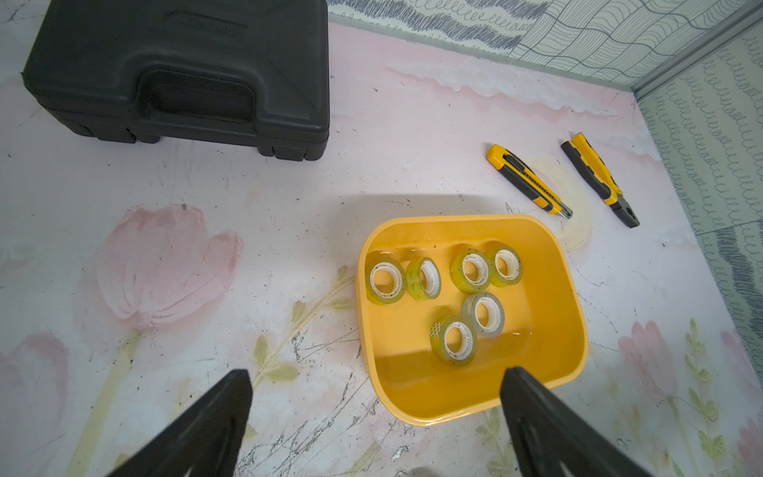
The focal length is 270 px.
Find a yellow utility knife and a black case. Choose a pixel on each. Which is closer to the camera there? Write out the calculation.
Yellow utility knife: at (507, 163), depth ~ 38.9 cm
Black case: at (144, 70), depth ~ 22.8 cm
Comparison: 22.8 < 38.9
Answer: black case
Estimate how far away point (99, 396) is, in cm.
20.5
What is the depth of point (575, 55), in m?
0.54
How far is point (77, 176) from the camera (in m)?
0.24
